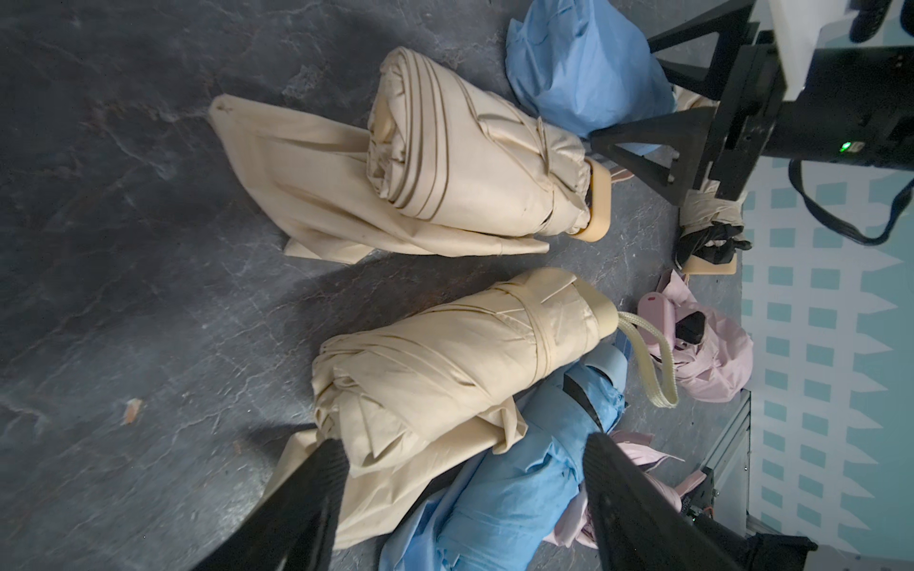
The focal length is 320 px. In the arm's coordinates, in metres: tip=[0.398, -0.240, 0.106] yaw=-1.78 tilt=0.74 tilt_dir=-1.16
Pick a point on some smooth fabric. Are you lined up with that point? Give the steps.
Smooth fabric: pixel (417, 383)
Where the gripper would land if it went straight down: (405, 410)
Gap right in the picture ≈ 0.006 m
Gap up in the picture ≈ 0.009 m
Picture right, in the arm's axes = (cos(yaw), sin(yaw)) = (cos(-1.78), sin(-1.78)) = (-0.208, -0.978)
Picture up, in the arm's axes = (-sin(yaw), cos(yaw)) = (0.978, -0.208)
Move = gap right · picture right + gap up · picture up = 0.006 · (-0.208, -0.978) + 0.009 · (0.978, -0.208) = (0.008, -0.008) m
Target = tip + move = (0.398, -0.240) + (0.008, -0.008) = (0.406, -0.248) m
Distance to move = √(0.008² + (-0.008)²) = 0.011 m
Lined up (within 0.02 m)? 0.011 < 0.02, so yes
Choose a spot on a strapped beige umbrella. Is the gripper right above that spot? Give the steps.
Strapped beige umbrella: pixel (458, 177)
Where the gripper would land if it went straight down: (405, 410)
Gap right in the picture ≈ 0.026 m
Gap up in the picture ≈ 0.087 m
Picture right, in the arm's axes = (cos(yaw), sin(yaw)) = (cos(-1.78), sin(-1.78)) = (-0.208, -0.978)
Picture up, in the arm's axes = (-sin(yaw), cos(yaw)) = (0.978, -0.208)
Move = gap right · picture right + gap up · picture up = 0.026 · (-0.208, -0.978) + 0.087 · (0.978, -0.208) = (0.080, -0.044) m
Target = tip + move = (0.398, -0.240) + (0.080, -0.044) = (0.478, -0.284) m
Distance to move = √(0.080² + (-0.044)²) = 0.091 m
Lined up (within 0.02 m)? 0.091 ≥ 0.02, so no
